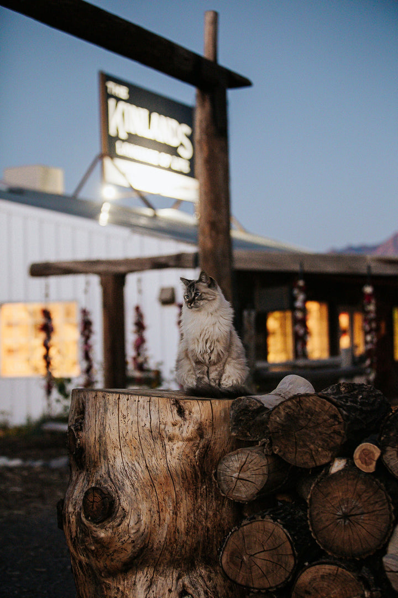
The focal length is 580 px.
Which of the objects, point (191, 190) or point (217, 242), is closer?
point (217, 242)

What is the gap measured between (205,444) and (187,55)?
354 centimetres

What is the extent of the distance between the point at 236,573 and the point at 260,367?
5.60 meters

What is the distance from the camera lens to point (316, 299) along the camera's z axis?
12.1 m

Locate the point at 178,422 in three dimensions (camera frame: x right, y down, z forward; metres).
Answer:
(-0.10, 0.64, 3.02)

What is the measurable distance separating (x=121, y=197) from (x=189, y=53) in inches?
240

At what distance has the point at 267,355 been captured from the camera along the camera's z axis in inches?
446

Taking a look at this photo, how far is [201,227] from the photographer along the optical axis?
5.54 m

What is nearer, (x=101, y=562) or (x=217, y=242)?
(x=101, y=562)

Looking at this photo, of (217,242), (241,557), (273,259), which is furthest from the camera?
(273,259)

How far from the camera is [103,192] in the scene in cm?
1012

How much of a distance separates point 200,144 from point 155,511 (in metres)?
3.60

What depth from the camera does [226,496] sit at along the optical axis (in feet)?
9.64

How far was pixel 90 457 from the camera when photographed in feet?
10.5

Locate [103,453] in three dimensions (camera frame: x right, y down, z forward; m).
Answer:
(-0.52, 0.83, 3.15)

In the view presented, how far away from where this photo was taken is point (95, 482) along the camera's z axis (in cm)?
309

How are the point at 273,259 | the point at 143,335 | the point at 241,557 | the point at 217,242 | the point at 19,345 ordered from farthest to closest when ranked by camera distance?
the point at 19,345 → the point at 143,335 → the point at 273,259 → the point at 217,242 → the point at 241,557

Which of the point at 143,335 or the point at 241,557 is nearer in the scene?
the point at 241,557

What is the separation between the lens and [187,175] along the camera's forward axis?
34.9ft

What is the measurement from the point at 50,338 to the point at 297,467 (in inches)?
240

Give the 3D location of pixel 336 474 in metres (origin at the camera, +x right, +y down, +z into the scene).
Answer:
(0.63, 0.80, 2.68)

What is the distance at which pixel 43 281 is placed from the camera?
10852mm

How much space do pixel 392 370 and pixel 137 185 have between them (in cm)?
720
